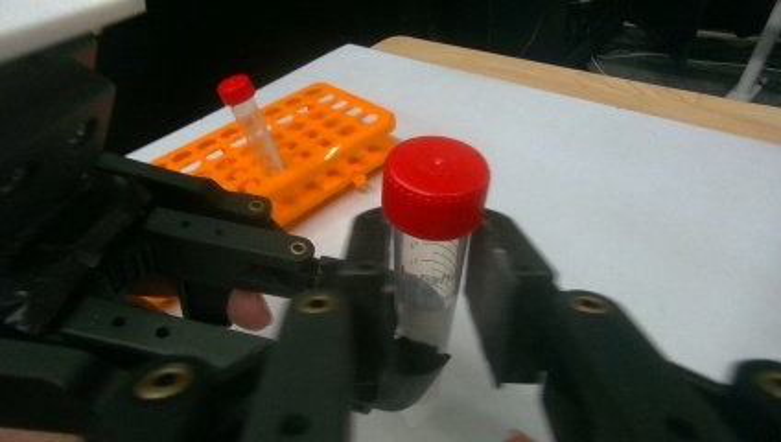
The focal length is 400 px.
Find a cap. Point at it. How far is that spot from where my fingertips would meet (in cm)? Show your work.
Where the fingertips would meet: pixel (421, 251), depth: about 11.2 cm
Cap: pixel (437, 174), depth: about 7.6 cm
Forward = object depth - fingertip depth = 7.6 - 11.2 = -3.6 cm
Right of the fingertips: about 0.0 cm
Down from the fingertips: about -1.7 cm
Total distance = sqrt(forward^2 + right^2 + down^2) = sqrt((-3.6)^2 + 0.0^2 + (-1.7)^2) = 4.0 cm
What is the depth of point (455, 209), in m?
0.075
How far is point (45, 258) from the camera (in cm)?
9.5
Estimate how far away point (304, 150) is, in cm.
31.6
